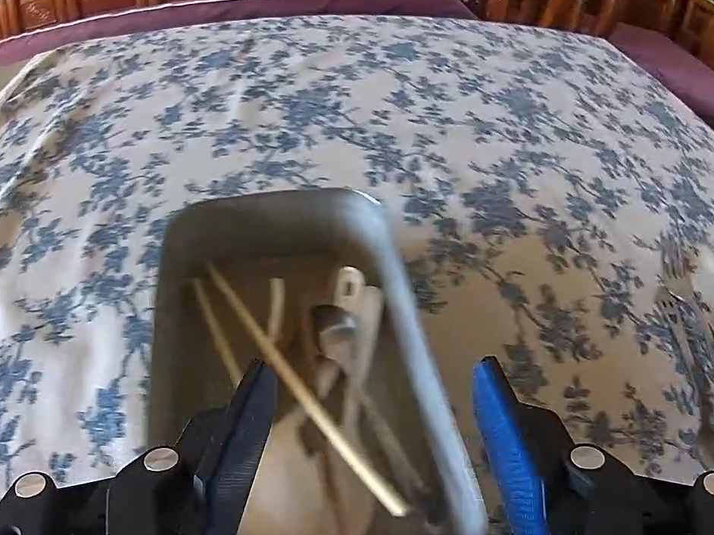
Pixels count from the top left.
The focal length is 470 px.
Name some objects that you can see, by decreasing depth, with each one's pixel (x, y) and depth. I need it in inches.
1. metal spoon: [335, 329]; 10.0 in
2. wooden chopstick: [391, 500]; 6.4 in

